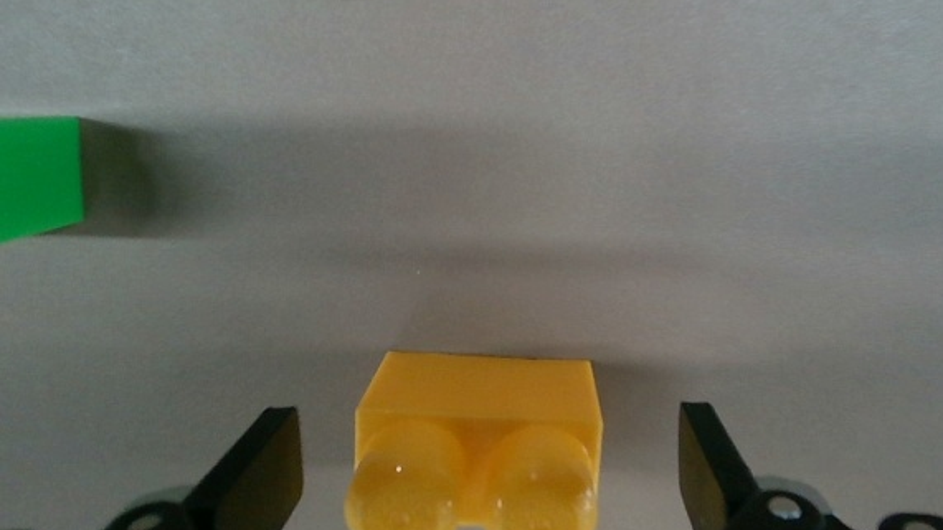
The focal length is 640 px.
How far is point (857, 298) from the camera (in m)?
0.193
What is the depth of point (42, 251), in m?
0.185
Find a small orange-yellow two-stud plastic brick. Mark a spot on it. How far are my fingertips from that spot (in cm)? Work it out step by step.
Where the fingertips would meet: at (493, 417), depth: about 16.4 cm
Small orange-yellow two-stud plastic brick: at (486, 441), depth: about 16.3 cm
Ahead = object depth - fingertip depth = 16.3 - 16.4 = -0.1 cm
Right of the fingertips: about -0.2 cm
Down from the fingertips: about 0.6 cm
Straight-line distance = sqrt(ahead^2 + right^2 + down^2) = sqrt((-0.1)^2 + (-0.2)^2 + 0.6^2) = 0.6 cm
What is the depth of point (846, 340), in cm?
19.5
